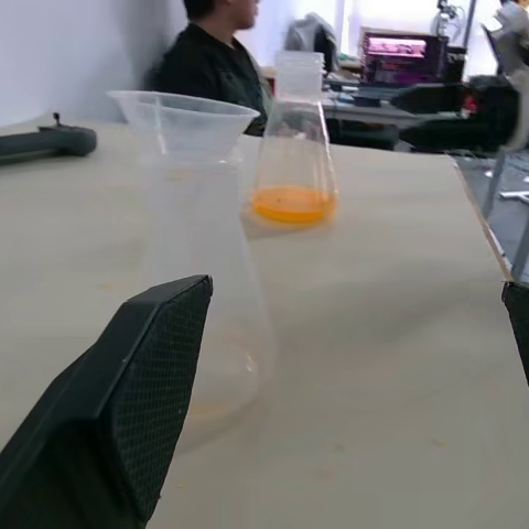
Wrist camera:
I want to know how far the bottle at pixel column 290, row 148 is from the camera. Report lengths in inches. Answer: 16.3 in
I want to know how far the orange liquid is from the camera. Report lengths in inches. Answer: 17.2 in
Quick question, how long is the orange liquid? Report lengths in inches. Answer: 3.4 in
